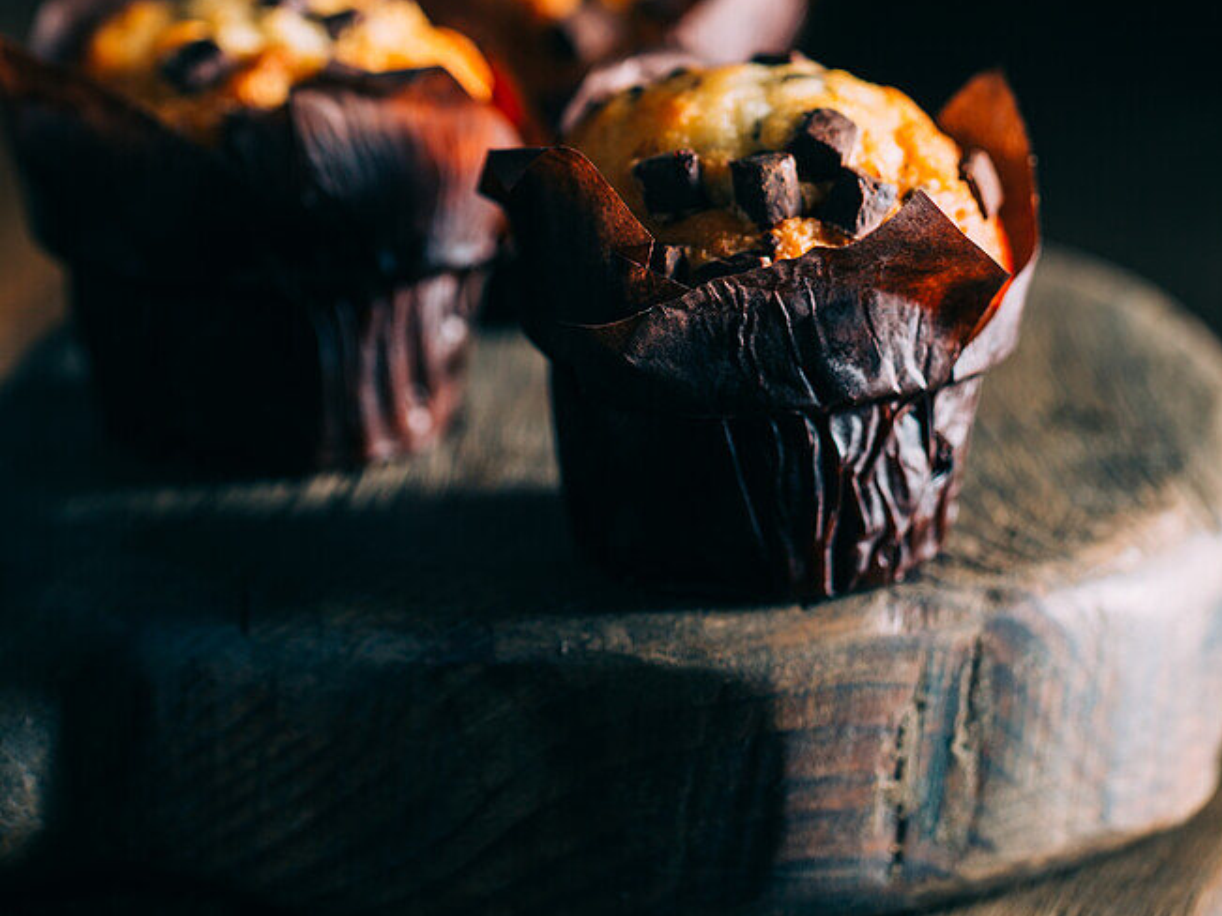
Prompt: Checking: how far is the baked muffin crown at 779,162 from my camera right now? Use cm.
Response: About 47.7 centimeters.

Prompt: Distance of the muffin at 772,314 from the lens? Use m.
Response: About 0.465 meters.

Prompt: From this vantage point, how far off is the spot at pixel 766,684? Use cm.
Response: That's 48.1 centimeters.

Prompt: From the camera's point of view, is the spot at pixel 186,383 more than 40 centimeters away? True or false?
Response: True

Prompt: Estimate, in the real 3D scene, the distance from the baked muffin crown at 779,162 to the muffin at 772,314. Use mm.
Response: I get 25 millimeters.

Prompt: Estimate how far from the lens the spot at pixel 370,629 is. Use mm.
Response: It's about 493 millimeters away.

